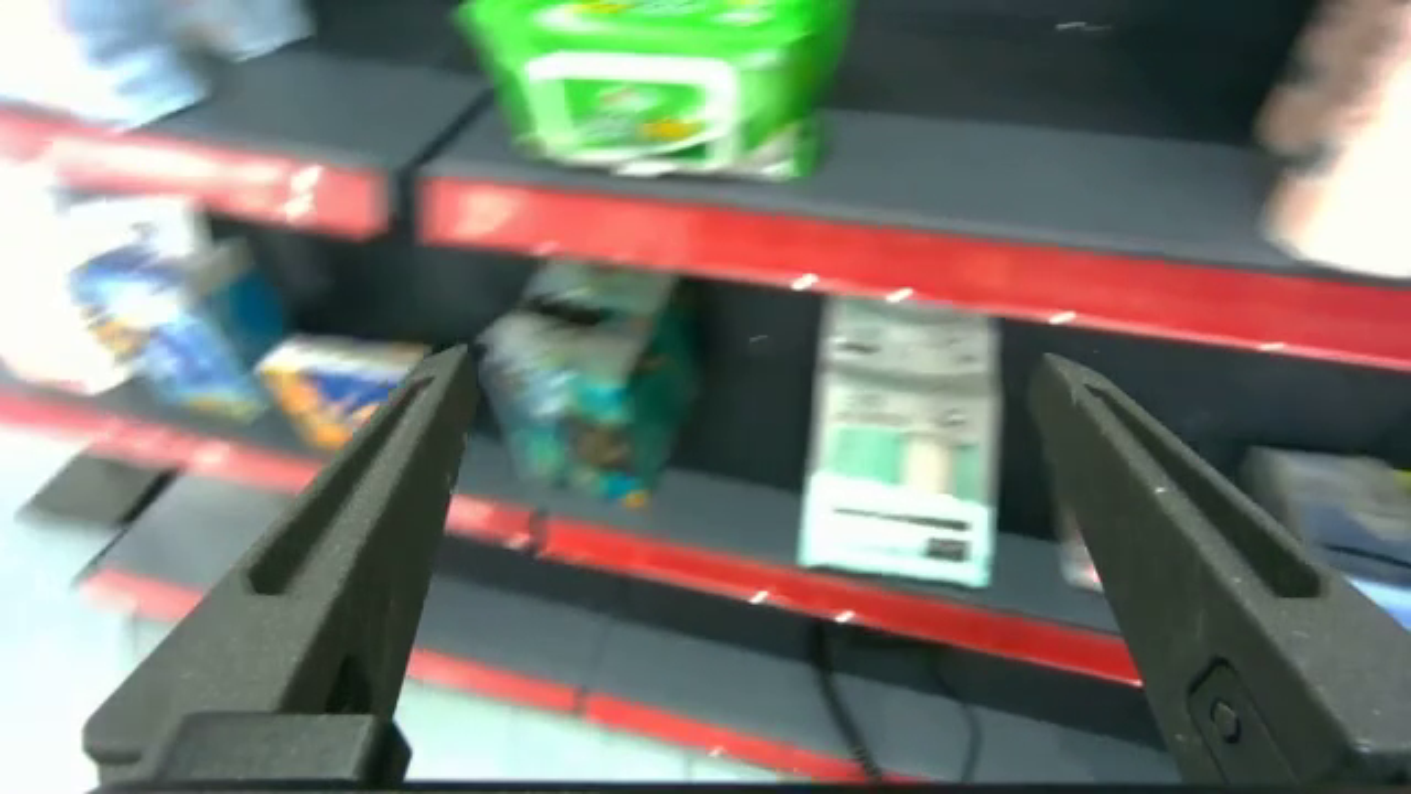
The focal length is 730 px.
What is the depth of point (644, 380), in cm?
65.4
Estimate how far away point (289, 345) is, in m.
0.69
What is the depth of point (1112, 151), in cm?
46.1
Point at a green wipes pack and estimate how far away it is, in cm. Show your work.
Position in the image: (662, 76)
Endpoints: (497, 90), (823, 90)
Apparent size = 823 − 497 = 326 px
True size ≈ 19.0 cm
Distance = focal length × true size / apparent size = 730 × 19.0 / 326 = 42.5 cm
